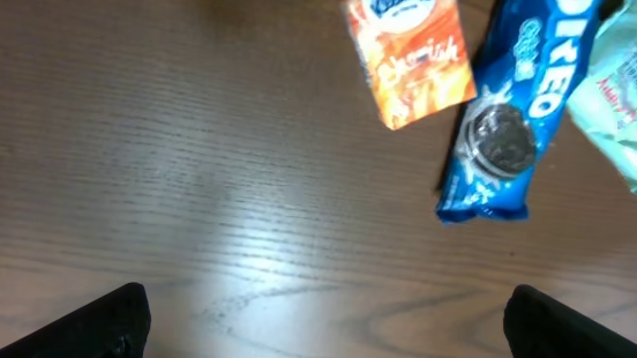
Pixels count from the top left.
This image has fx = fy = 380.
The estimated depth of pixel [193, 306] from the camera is 10.4 in.
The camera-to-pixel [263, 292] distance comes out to 10.6 in.
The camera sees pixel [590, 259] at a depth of 12.2 in.
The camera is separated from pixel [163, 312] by 10.4 in.
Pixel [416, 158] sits 9.6 in from the camera.
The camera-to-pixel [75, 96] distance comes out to 7.8 in.
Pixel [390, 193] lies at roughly 9.9 in from the camera.
